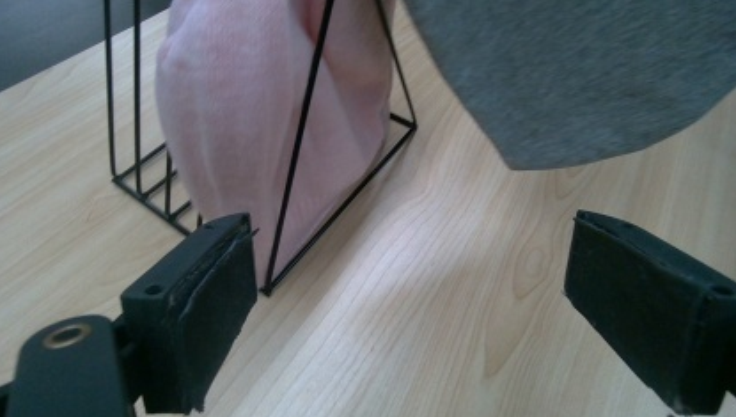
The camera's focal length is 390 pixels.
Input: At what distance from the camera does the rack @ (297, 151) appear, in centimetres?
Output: It's about 19.4 cm away.
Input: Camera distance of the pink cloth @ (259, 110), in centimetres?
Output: About 15.6 cm from the camera.
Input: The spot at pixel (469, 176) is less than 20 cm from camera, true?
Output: no
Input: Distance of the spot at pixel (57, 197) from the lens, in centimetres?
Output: Around 28.4 cm.
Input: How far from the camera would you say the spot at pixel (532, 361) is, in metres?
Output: Around 0.230 m.
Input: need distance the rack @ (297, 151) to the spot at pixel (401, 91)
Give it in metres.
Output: Around 0.205 m, point to point.
